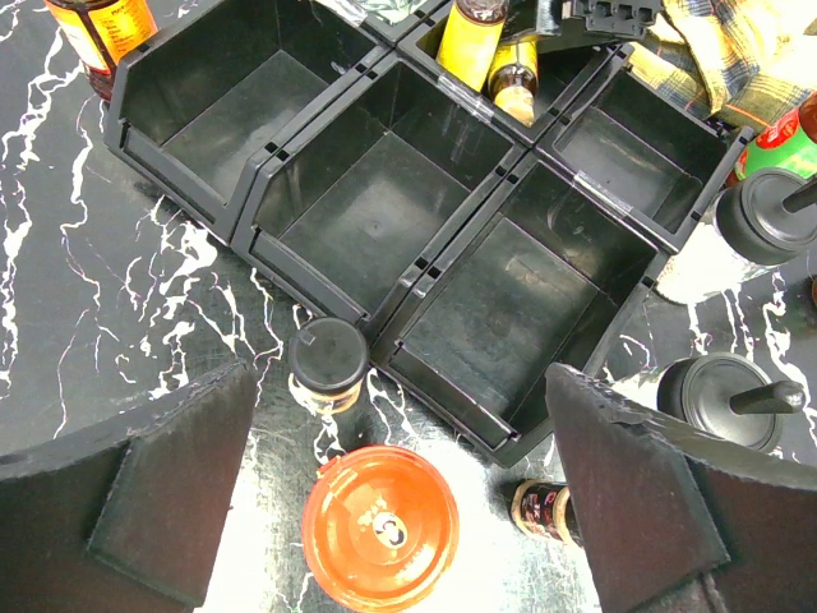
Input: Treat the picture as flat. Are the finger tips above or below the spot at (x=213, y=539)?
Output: Above
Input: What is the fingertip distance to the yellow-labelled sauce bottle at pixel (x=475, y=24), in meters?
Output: Roughly 0.284 meters
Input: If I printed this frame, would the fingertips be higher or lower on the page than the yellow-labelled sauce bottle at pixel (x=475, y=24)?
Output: Lower
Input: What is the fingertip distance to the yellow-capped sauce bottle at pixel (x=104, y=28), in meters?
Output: Roughly 0.332 meters
